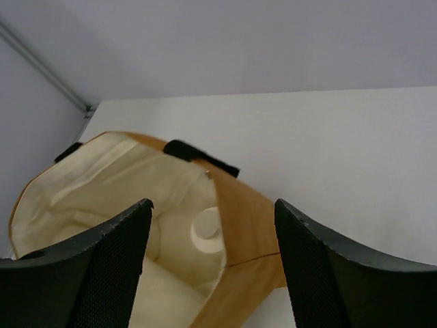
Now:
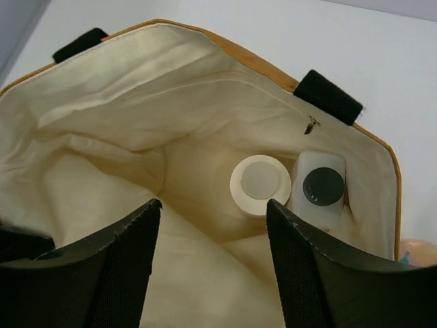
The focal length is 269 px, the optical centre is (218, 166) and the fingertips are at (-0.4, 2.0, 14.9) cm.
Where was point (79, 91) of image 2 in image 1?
[70, 177]
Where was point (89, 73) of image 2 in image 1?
[73, 166]
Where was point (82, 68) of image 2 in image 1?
[70, 164]
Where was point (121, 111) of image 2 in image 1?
[104, 189]
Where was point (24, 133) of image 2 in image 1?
[40, 208]
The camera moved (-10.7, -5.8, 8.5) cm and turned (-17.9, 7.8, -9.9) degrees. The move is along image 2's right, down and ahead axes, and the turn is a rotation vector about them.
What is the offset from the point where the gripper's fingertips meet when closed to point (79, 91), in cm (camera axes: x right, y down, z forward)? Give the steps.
Match in image 1: (70, 177)
Lens distortion: small
Corrected for the turn = (70, 177) rotated by (17.9, -7.8, 9.9) degrees = (16, 54)
Shift in x = 16 - 79 = -63 px
Pixels from centre = 16 - 218 = -202 px
Depth = (focal length * move right - pixels from centre * move ahead) / shift = (269 * (-10.7) - (-202) * 8.5) / (-63) = (-2878.3 - (-1717)) / (-63) = -1161.3 / (-63) = 18.4 cm
Right of the camera = (x - centre x) * depth / focal length = (79 - 218) * 18.4 / 269 = -9.5 cm
Down from the camera = (y - centre y) * depth / focal length = (91 - 166) * 18.4 / 269 = -5.1 cm
From the fingertips = (right, down, depth) - fingertips = (-9.5, -5.1, 18.4) - (-0.4, 2.0, 14.9) = (-9.1, -7.1, 3.5) cm
Would closing now pinch that exact spot? no
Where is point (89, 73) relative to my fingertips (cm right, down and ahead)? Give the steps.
Match in image 1: (73, 166)
Lens distortion: small
Corrected for the turn = (73, 166) rotated by (17.9, -7.8, 9.9) degrees = (19, 42)
Shift in x = 19 - 89 = -70 px
Pixels from centre = 19 - 218 = -199 px
Depth = (focal length * move right - pixels from centre * move ahead) / shift = (269 * (-10.7) - (-199) * 8.5) / (-70) = (-2878.3 - (-1691.5)) / (-70) = -1186.8 / (-70) = 17.0 cm
Right of the camera = (x - centre x) * depth / focal length = (89 - 218) * 17.0 / 269 = -8.2 cm
Down from the camera = (y - centre y) * depth / focal length = (73 - 166) * 17.0 / 269 = -5.9 cm
From the fingertips = (right, down, depth) - fingertips = (-8.2, -5.9, 17.0) - (-0.4, 2.0, 14.9) = (-7.8, -7.9, 2.1) cm
Would closing now pinch that exact spot? no
